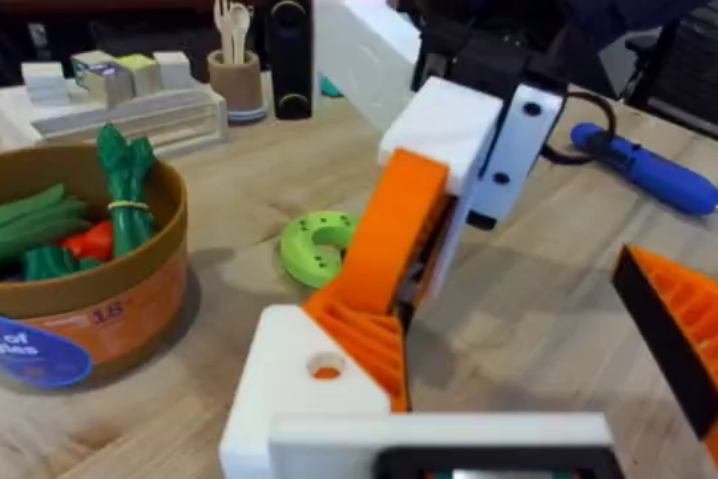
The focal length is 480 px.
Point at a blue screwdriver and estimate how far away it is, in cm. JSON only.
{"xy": [676, 185], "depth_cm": 57.3}
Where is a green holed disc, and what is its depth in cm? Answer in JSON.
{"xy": [325, 228], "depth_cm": 42.5}
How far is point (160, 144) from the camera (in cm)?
49.9
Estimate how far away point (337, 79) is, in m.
0.284
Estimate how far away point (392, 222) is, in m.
0.134
